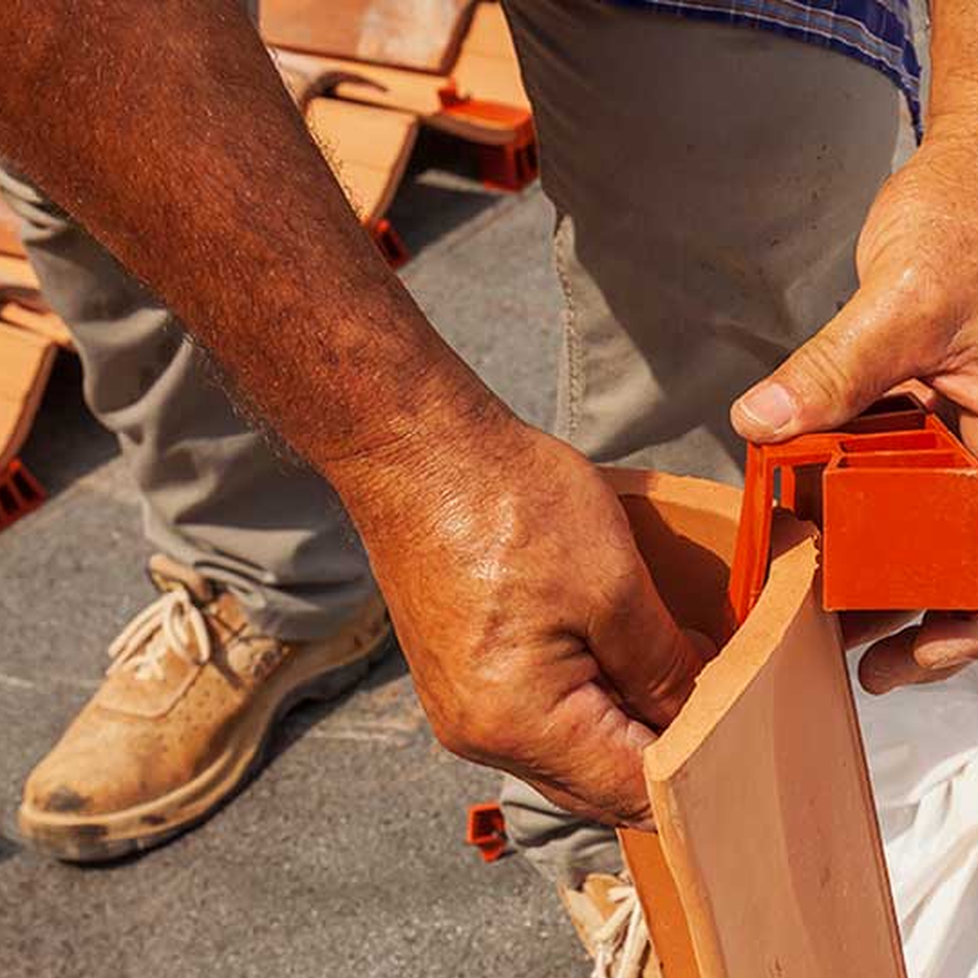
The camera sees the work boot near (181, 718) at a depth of 1.4 metres.
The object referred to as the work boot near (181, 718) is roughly 0.3 metres long.
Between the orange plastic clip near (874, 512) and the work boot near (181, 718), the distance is 0.7 metres.
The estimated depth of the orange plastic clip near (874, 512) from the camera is 0.8 metres.
